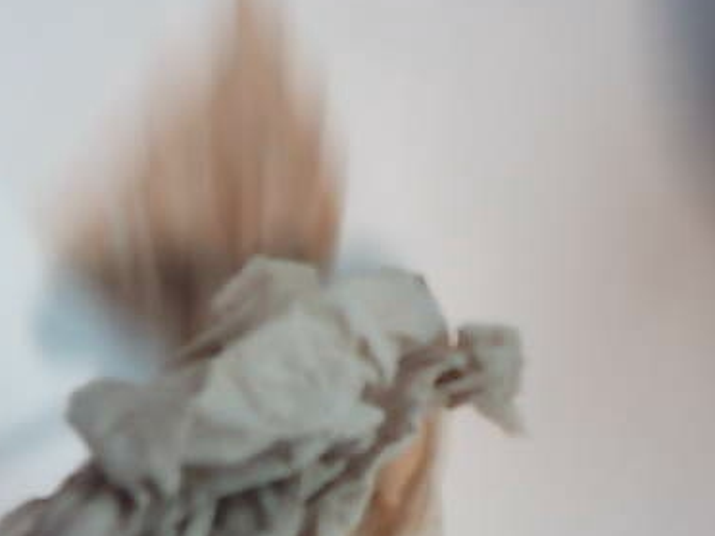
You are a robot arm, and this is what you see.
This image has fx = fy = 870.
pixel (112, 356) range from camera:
21.9 centimeters.
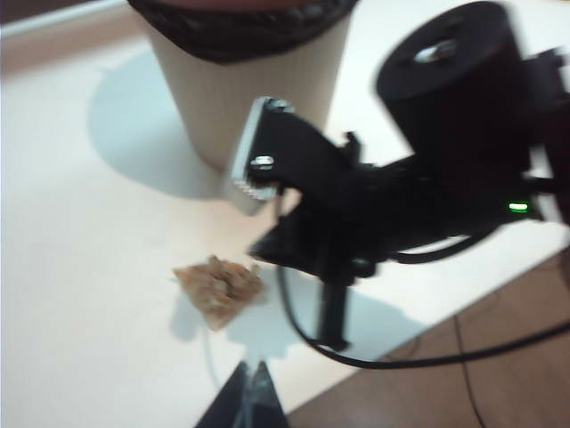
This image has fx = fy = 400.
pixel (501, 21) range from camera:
16.8 centimeters.
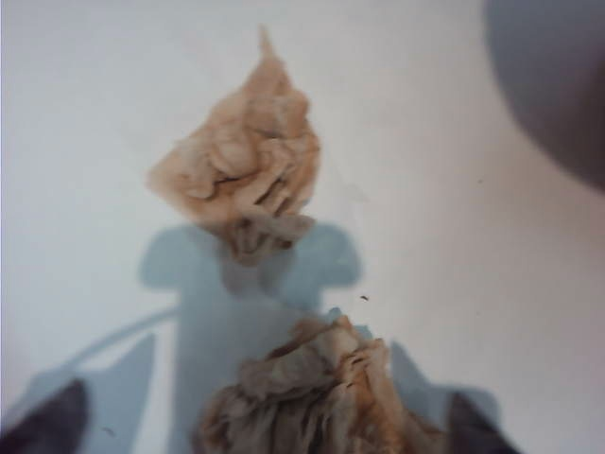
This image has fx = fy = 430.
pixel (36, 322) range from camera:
16.3 centimeters.
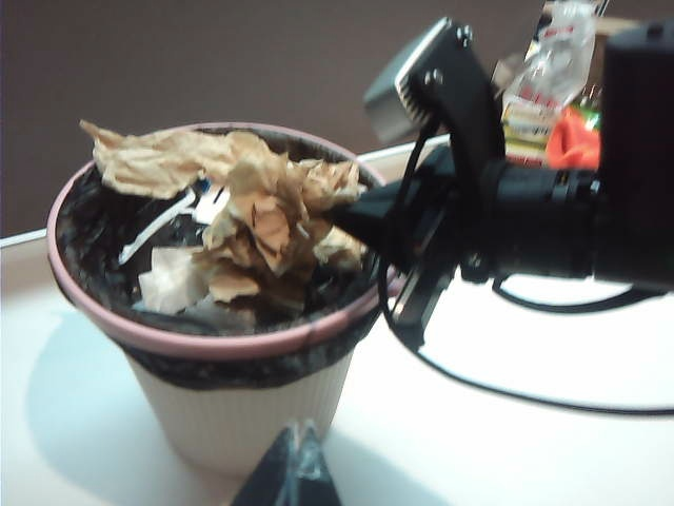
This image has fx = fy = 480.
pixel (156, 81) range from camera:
59.7 centimeters.
